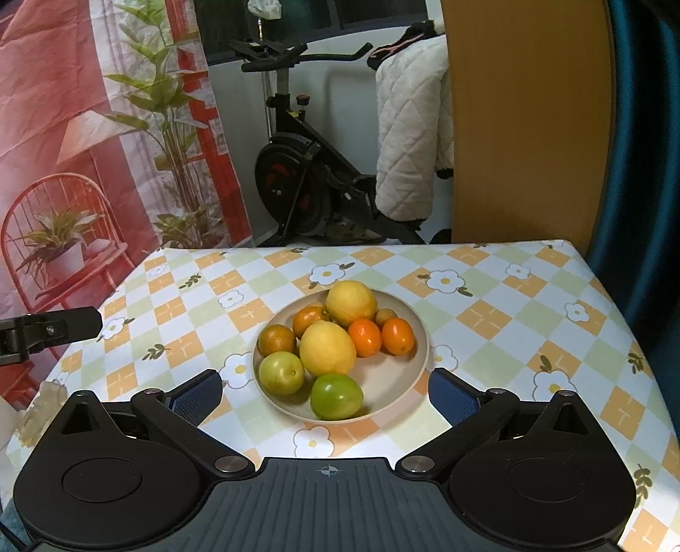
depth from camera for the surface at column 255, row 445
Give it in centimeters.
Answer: I'd estimate 29 cm.
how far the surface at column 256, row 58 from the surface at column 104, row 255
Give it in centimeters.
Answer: Just about 89 cm.
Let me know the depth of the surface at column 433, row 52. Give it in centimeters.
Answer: Approximately 55 cm.
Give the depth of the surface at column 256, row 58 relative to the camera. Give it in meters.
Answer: Its depth is about 0.92 m.
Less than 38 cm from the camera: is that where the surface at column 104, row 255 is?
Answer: nope
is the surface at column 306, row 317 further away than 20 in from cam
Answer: nope
